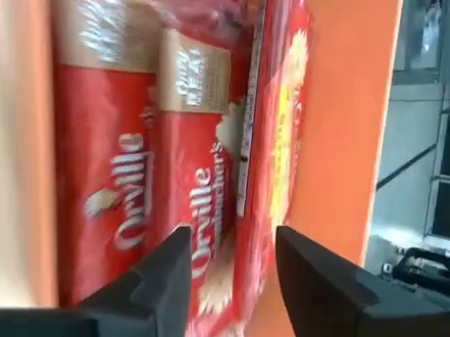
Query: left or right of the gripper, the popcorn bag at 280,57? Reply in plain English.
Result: It's right for the popcorn bag at 280,57.
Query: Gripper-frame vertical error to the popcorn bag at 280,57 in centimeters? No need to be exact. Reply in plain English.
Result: You need 6 centimeters up.
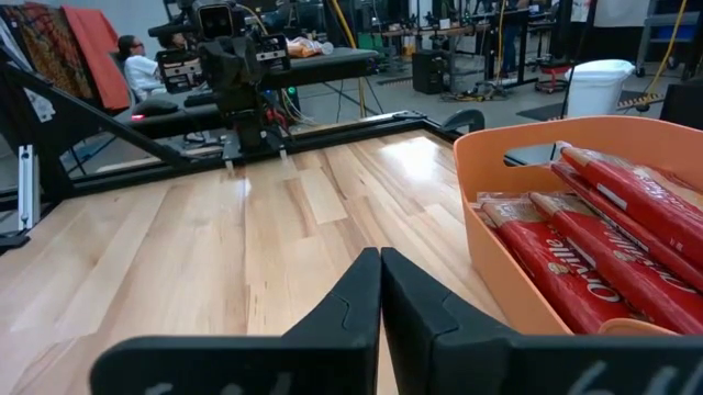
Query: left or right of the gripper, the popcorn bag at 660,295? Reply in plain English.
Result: It's right for the popcorn bag at 660,295.
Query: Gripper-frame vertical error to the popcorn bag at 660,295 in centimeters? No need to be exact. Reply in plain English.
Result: You need 6 centimeters down.
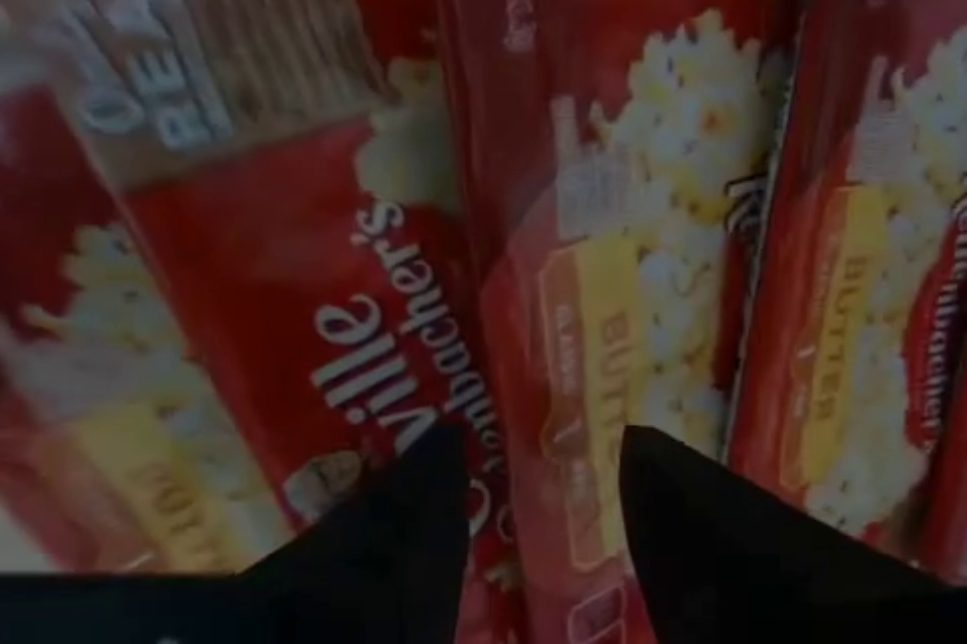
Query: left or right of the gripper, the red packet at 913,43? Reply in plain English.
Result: It's right for the red packet at 913,43.
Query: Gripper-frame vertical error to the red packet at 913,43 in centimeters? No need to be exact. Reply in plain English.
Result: You need 7 centimeters up.
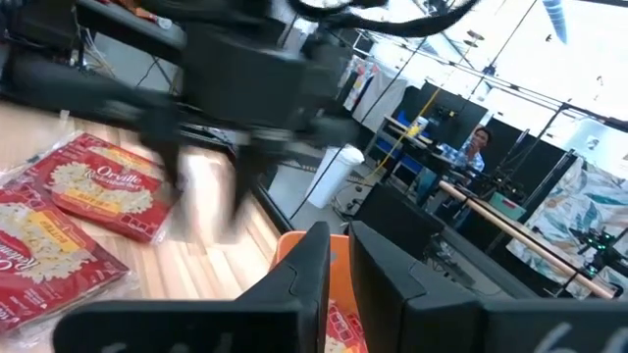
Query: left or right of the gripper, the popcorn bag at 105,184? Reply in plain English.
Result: It's left for the popcorn bag at 105,184.
